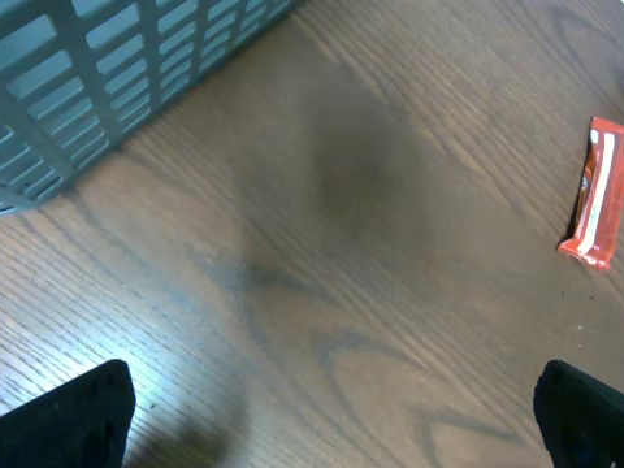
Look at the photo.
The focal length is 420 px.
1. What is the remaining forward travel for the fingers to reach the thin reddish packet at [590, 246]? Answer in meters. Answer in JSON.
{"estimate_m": 0.316}
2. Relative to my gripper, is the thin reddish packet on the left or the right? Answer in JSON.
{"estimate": "right"}
